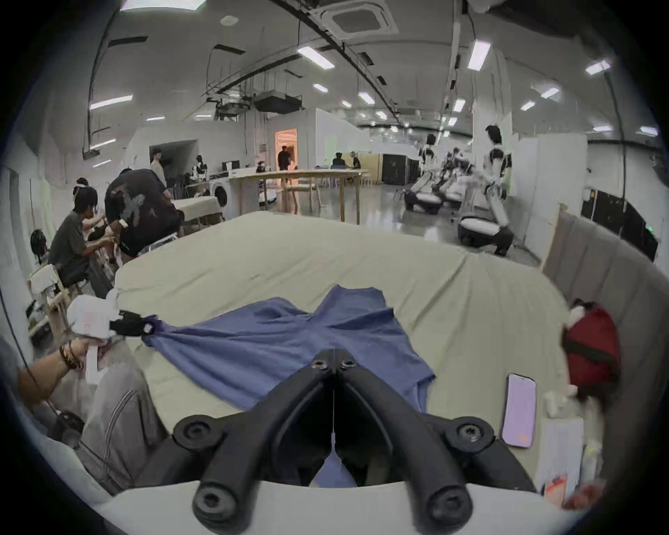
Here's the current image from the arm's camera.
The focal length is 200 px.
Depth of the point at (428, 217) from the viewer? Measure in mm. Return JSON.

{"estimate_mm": 3243}

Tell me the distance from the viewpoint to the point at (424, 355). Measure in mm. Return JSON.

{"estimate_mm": 356}

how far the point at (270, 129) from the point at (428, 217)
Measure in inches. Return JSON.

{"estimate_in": 289.7}

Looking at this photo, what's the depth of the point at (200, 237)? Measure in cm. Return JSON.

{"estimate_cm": 99.7}

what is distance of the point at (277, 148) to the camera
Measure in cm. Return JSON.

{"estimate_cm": 696.4}

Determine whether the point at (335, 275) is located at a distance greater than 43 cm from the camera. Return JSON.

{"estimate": true}

